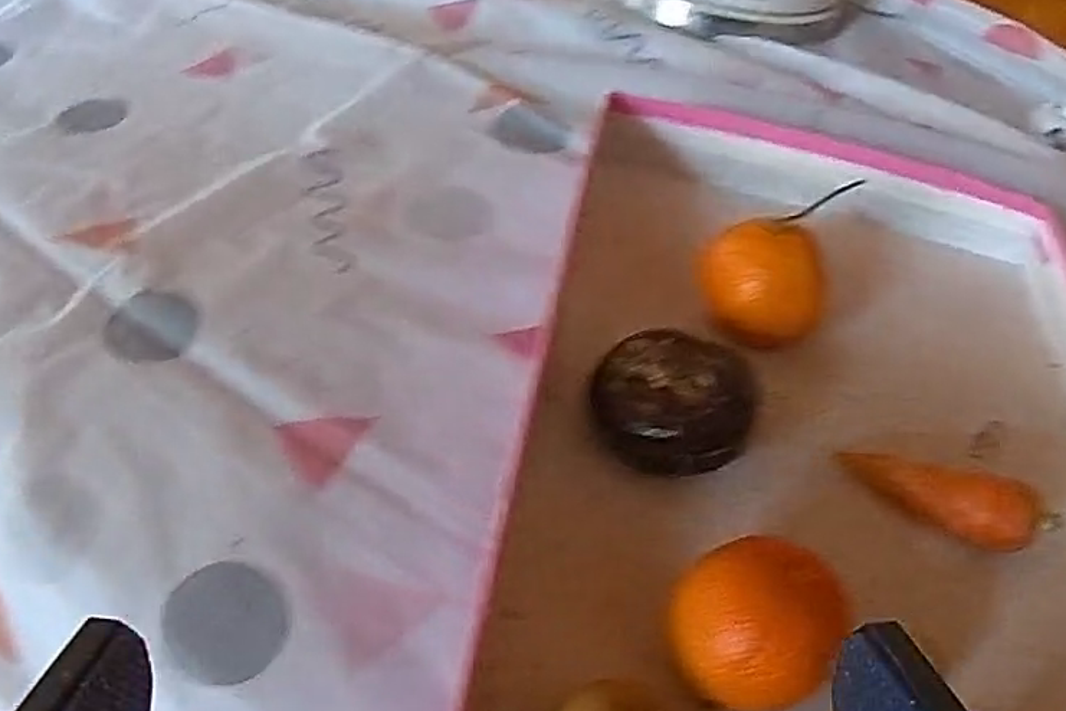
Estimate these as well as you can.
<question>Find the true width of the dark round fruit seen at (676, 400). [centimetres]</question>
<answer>Around 4.3 centimetres, I'd say.</answer>
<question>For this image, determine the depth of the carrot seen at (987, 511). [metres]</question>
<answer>Around 0.209 metres.</answer>
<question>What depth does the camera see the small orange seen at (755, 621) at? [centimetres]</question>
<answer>16.6 centimetres, roughly.</answer>
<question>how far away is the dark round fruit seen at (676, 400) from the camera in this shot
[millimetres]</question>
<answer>Depth: 219 millimetres.</answer>
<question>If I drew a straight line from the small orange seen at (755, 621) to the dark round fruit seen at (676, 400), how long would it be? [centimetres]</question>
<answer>I'd say 6.8 centimetres.</answer>
